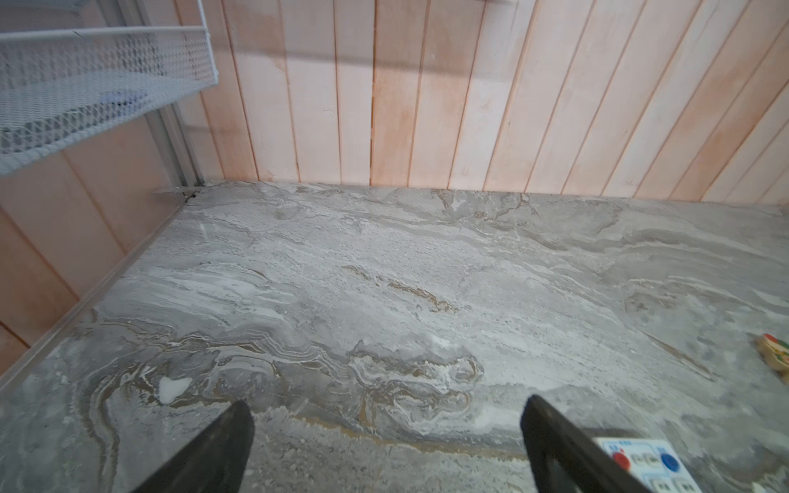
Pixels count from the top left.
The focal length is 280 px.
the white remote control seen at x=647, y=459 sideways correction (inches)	right 6
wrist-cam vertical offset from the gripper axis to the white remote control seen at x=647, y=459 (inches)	down 4
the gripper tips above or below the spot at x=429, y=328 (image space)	below
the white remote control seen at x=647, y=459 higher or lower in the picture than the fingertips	lower
